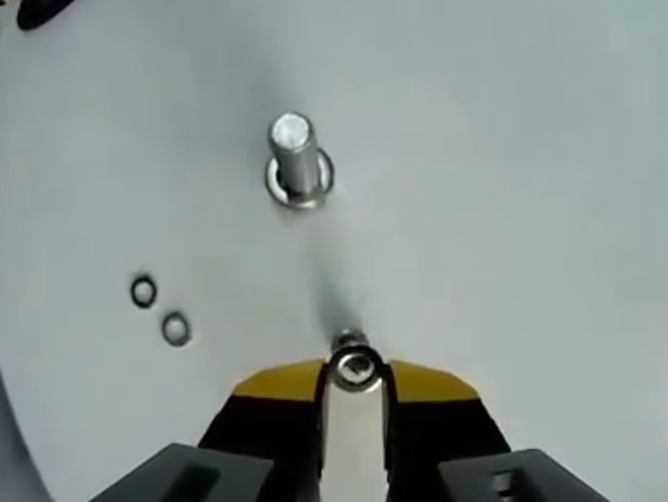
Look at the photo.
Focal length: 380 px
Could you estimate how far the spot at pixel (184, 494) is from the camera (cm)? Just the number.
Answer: 5
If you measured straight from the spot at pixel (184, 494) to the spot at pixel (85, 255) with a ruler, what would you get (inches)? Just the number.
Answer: 8
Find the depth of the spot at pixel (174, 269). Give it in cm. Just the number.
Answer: 20
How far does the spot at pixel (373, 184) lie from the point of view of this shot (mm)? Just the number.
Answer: 210
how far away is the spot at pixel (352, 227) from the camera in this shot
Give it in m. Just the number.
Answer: 0.21
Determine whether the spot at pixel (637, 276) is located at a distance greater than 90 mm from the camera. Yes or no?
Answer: Yes.
